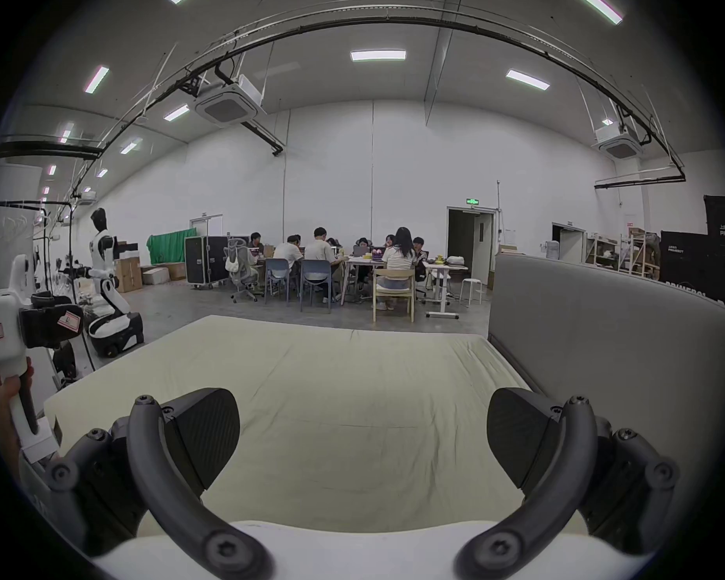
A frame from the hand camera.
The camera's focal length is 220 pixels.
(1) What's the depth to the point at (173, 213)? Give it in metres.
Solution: 6.35
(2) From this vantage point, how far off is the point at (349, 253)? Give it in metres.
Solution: 6.08
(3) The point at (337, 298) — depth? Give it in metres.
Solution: 3.95
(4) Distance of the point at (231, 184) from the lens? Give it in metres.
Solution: 5.99
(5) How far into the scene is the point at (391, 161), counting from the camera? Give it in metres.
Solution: 5.44
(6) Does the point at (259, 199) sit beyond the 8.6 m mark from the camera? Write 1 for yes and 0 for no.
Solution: 0
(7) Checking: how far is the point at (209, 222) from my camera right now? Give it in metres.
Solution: 6.34
